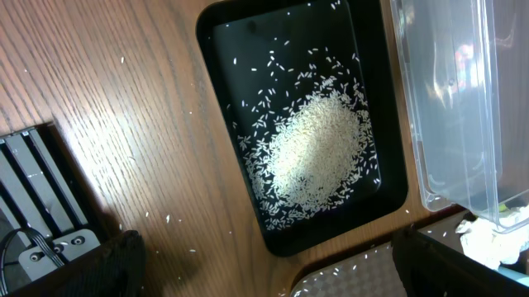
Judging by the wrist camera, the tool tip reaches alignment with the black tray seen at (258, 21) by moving up.
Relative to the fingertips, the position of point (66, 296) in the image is lower.
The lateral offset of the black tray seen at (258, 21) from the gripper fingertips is 1 centimeter to the left.
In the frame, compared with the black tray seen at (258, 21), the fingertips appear lower.
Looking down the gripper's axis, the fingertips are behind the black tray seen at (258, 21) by 24 centimeters.
